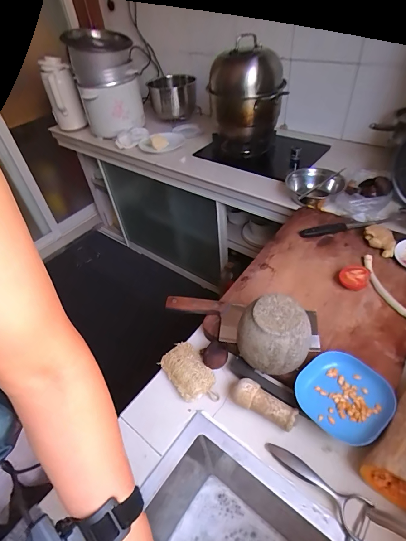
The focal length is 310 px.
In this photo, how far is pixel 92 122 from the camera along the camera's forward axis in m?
1.483

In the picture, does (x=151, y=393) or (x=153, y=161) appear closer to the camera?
(x=151, y=393)

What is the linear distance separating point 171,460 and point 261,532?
0.250 meters

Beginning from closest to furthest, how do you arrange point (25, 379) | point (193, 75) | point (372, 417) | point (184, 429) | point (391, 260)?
point (25, 379)
point (372, 417)
point (184, 429)
point (391, 260)
point (193, 75)

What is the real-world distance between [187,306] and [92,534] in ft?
1.292

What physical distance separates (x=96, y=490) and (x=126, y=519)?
39mm

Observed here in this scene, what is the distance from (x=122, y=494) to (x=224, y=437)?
23.0cm

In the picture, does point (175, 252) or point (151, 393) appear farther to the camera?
point (175, 252)

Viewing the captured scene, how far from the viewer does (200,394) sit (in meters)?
0.536

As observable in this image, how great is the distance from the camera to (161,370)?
57.9 centimetres

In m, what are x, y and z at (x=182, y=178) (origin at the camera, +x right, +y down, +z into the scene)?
(-0.082, -0.372, 1.250)

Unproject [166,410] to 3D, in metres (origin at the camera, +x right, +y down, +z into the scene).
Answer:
(-0.064, 0.244, 0.539)

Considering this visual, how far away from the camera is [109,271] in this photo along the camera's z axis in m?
2.029

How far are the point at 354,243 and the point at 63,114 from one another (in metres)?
1.515

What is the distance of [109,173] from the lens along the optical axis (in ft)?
5.365

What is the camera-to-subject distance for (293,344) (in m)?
0.477

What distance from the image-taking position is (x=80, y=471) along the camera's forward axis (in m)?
0.296

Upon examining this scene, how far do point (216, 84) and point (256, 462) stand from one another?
1.225 meters

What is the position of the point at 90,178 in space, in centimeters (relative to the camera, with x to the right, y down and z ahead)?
(-71.1, -58.5, 195.5)

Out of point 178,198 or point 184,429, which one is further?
point 178,198

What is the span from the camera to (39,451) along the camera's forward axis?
0.298 meters

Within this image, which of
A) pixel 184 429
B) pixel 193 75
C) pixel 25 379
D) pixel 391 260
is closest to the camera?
pixel 25 379

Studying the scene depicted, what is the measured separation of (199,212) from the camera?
1325 millimetres
